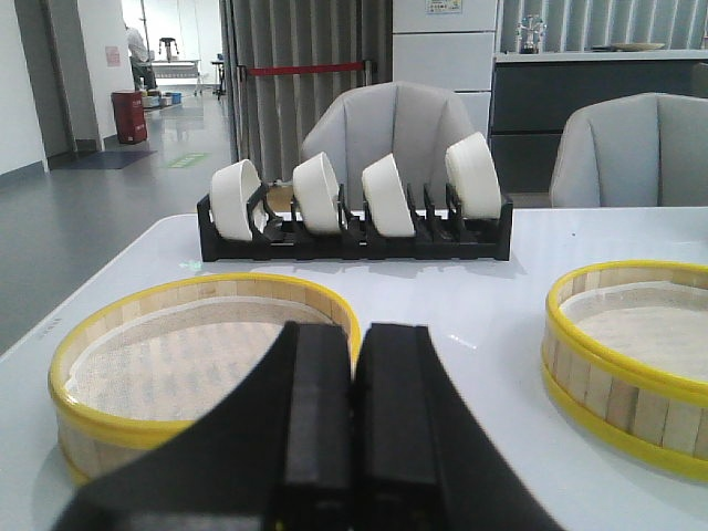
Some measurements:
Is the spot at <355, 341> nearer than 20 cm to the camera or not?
No

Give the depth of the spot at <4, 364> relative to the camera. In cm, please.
50.0

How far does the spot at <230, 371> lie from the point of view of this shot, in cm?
44.4

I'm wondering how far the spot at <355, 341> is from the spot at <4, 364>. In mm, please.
334

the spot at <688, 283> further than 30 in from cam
No

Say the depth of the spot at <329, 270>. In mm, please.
690

